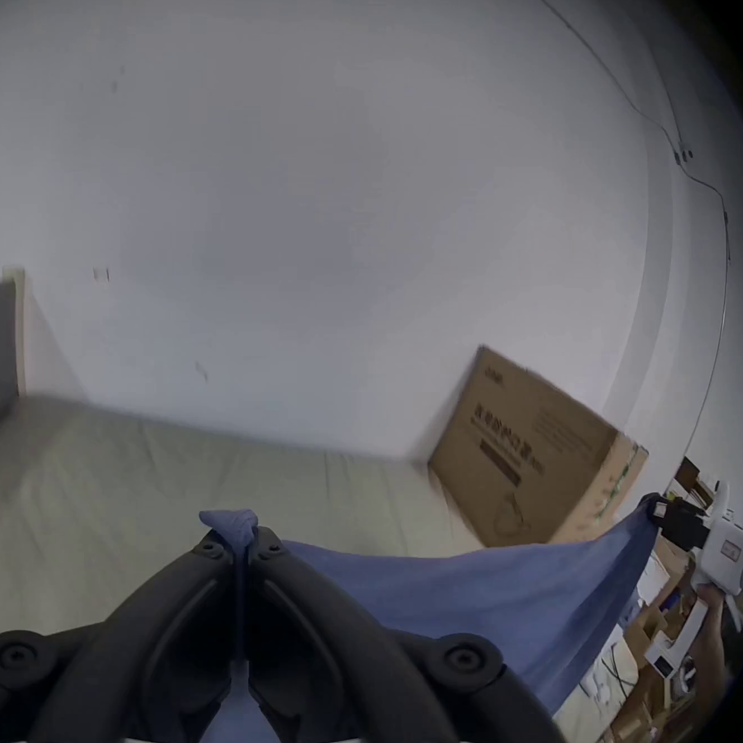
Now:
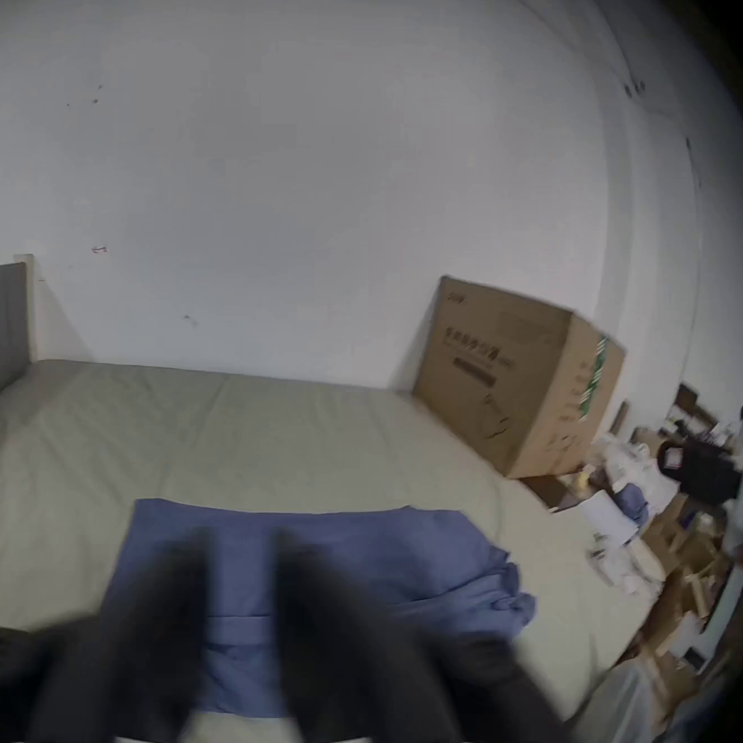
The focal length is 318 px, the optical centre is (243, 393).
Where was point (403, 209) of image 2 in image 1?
[456, 269]
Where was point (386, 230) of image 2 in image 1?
[434, 292]
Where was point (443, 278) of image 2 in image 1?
[481, 349]
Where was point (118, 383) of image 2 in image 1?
[113, 443]
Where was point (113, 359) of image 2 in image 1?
[110, 402]
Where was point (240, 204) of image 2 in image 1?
[275, 244]
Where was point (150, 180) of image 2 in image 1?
[170, 199]
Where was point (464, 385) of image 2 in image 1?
[486, 473]
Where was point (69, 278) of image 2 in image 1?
[65, 306]
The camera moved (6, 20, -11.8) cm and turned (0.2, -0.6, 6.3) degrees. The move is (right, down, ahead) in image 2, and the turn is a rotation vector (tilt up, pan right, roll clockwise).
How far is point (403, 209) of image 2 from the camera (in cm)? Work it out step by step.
Same point in image 1: (456, 269)
Lens distortion: too large to triangulate
Depth: about 92.2 cm
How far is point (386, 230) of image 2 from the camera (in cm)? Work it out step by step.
Same point in image 1: (434, 292)
Lens distortion: too large to triangulate
Depth: about 95.7 cm
